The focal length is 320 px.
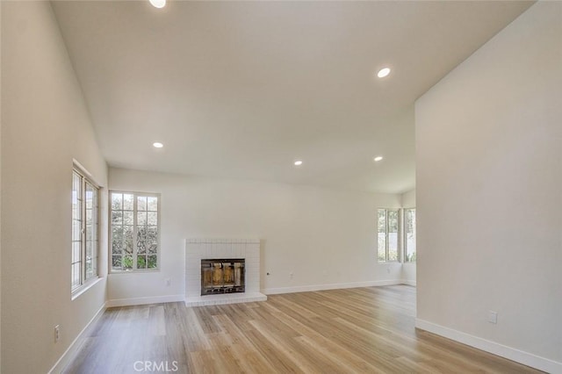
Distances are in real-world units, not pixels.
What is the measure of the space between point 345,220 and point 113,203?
198 inches

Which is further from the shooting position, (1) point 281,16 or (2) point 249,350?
(2) point 249,350

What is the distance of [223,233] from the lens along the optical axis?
6.51 m

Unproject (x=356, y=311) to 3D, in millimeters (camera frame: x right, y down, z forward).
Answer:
(1255, 2053, 5359)

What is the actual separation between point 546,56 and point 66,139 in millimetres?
4638

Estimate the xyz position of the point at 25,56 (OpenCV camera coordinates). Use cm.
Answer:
(-166, -84, 210)

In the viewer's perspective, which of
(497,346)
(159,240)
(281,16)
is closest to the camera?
(281,16)

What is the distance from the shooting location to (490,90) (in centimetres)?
361

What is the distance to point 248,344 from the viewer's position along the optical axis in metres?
3.72

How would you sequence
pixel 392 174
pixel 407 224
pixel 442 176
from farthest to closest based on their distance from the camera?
pixel 407 224
pixel 392 174
pixel 442 176

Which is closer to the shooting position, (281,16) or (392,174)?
(281,16)

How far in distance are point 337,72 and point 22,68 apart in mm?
2824

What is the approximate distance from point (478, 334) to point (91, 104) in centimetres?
513

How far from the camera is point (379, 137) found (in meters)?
5.34

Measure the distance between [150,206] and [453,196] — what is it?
16.5 feet

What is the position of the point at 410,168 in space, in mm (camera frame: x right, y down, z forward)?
(2748, -401, 6883)

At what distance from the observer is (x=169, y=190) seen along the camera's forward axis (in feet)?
20.2

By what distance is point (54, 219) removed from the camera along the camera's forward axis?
271cm

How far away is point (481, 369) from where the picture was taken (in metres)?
3.04

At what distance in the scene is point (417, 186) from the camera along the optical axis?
4516mm

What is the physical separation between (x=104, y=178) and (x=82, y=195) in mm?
1336

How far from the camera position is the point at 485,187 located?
3.60 meters

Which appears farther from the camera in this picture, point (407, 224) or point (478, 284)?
point (407, 224)
